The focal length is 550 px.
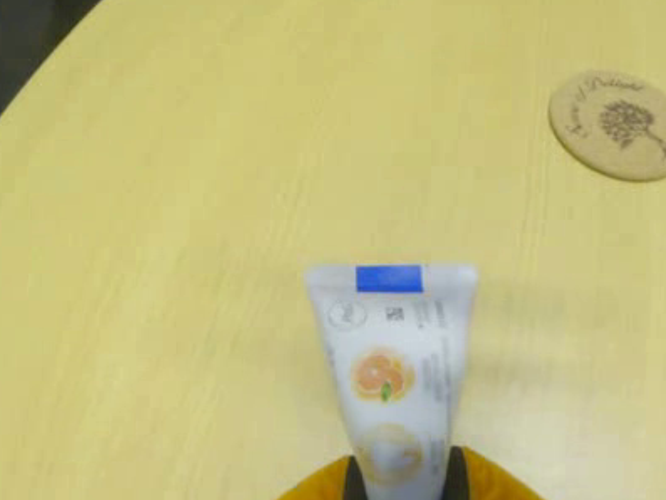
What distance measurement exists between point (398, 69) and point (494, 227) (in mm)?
151

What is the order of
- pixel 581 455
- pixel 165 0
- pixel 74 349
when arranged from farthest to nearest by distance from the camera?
pixel 165 0 → pixel 74 349 → pixel 581 455

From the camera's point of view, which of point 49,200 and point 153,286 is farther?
point 49,200

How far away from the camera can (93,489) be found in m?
0.236

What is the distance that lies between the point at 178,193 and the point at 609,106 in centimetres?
28.8

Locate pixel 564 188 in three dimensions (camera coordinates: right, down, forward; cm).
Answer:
(13.4, -4.0, 28.6)

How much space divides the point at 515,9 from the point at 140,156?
0.315m

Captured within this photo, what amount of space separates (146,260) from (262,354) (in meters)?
0.097

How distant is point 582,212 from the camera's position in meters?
0.276

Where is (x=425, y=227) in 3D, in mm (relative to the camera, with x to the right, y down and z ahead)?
(50, -14, 285)

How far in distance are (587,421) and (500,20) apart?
330 millimetres

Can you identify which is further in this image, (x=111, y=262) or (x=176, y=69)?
(x=176, y=69)

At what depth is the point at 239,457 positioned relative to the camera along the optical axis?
0.238m

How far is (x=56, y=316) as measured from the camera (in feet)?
0.945

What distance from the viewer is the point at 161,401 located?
25.6 cm

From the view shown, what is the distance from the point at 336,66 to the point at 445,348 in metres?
0.293

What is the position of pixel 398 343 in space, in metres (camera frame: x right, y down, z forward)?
(0.015, 0.025, 0.122)

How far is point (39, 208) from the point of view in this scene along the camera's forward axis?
0.330m

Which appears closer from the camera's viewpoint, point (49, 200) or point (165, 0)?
point (49, 200)

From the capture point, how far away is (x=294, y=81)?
35.3 centimetres

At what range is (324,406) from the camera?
0.803 ft

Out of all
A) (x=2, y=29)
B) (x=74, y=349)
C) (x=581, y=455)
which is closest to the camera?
(x=581, y=455)

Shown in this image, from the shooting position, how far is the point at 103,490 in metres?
0.235
